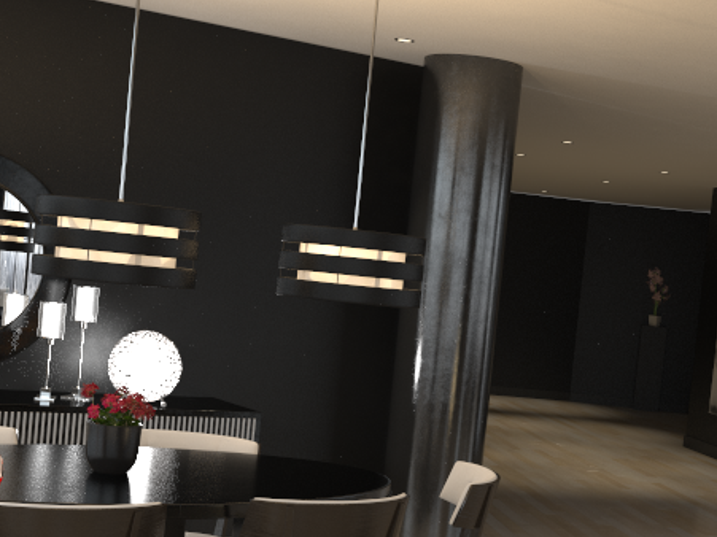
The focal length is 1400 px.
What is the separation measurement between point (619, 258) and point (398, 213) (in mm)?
11149

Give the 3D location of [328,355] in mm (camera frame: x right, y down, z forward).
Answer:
(-167, 494, 7983)

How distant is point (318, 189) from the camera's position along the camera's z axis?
7903 mm

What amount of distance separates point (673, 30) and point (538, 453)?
277 inches

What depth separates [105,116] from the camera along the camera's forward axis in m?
7.30

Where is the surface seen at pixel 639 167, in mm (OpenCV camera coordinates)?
(2648, -951, 13107)

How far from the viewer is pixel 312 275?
5126 mm

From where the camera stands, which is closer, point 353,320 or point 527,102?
point 353,320

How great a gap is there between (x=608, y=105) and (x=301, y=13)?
2.79 meters

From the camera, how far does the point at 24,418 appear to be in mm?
6542

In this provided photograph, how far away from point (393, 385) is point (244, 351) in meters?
0.84

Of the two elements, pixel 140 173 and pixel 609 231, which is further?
pixel 609 231

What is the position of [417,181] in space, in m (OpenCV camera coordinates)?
(0.33, -0.47, 7.76)

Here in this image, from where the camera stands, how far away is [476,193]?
24.9ft

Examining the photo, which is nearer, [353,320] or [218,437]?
[218,437]

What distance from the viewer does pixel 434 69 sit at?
7702 millimetres

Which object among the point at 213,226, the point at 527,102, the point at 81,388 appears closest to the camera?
the point at 81,388

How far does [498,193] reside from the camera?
25.2 feet

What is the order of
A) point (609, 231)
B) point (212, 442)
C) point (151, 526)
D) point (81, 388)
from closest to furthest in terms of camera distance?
point (151, 526) < point (212, 442) < point (81, 388) < point (609, 231)

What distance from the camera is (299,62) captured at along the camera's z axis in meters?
7.81

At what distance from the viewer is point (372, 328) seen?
812cm

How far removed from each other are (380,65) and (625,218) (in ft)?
37.1

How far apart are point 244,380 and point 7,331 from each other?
51.7 inches
